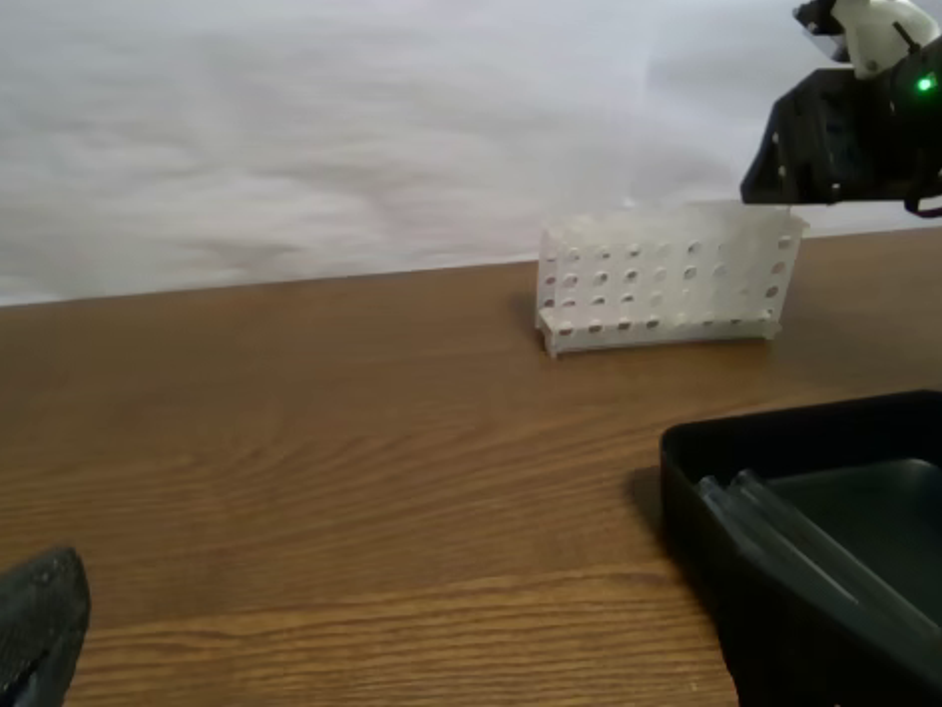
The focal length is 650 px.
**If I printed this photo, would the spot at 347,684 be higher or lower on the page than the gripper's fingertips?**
lower

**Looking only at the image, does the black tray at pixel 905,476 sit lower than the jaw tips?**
no

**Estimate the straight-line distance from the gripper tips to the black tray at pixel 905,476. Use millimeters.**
about 387 millimetres

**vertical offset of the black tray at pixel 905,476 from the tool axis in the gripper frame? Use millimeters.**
149 millimetres down

